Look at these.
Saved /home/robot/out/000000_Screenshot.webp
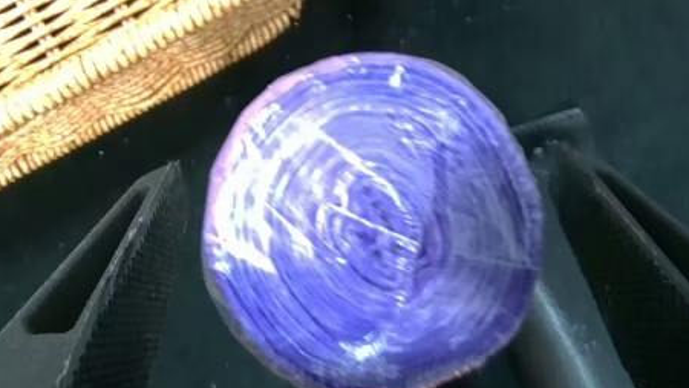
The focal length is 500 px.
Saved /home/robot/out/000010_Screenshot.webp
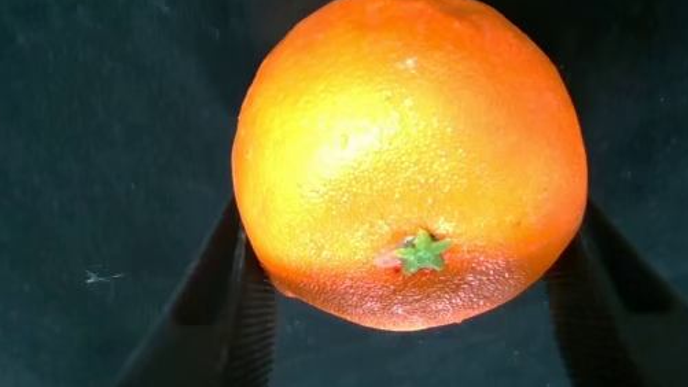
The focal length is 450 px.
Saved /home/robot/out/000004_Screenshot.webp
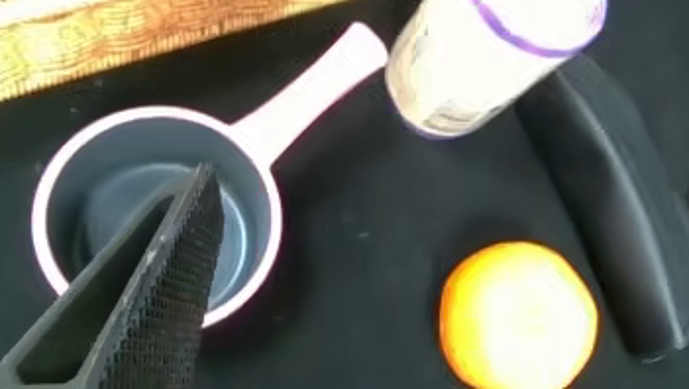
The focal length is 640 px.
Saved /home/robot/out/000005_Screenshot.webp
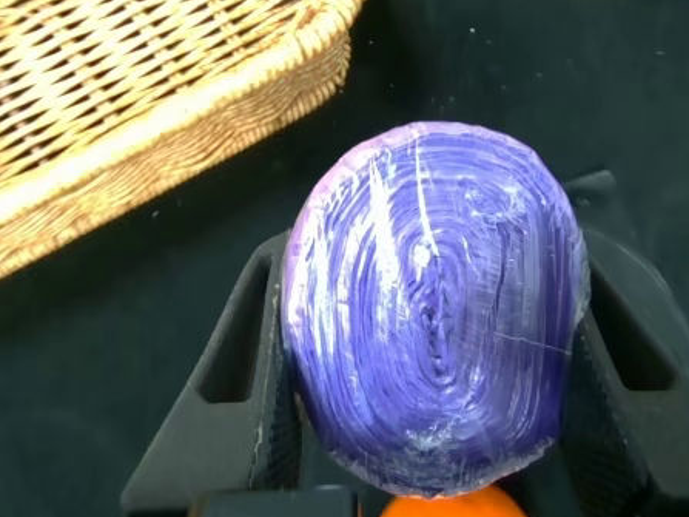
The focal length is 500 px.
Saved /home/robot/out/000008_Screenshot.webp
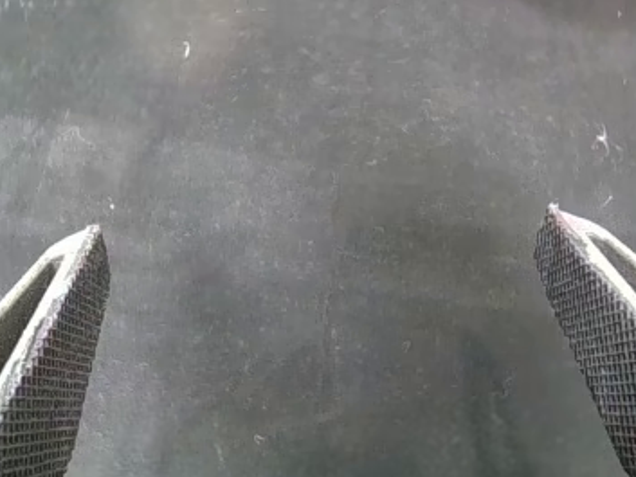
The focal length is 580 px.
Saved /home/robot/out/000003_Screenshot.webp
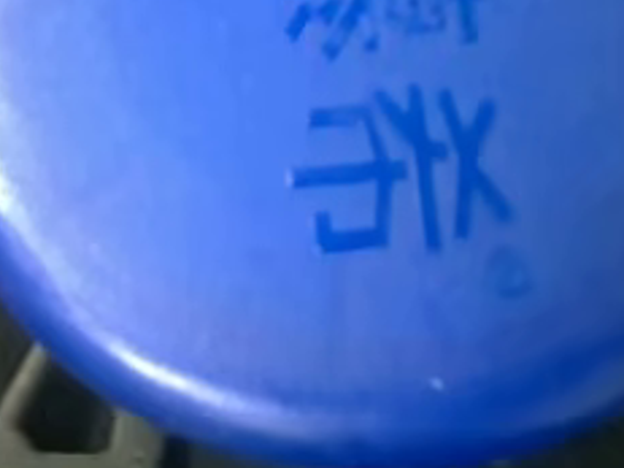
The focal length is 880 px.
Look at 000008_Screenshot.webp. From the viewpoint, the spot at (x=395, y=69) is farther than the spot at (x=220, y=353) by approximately 6 cm.
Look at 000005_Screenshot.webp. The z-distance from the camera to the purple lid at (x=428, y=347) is 8 cm.
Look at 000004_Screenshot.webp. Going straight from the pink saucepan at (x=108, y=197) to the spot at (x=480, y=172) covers 18 cm.
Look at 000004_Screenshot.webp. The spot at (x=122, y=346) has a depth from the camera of 8 cm.
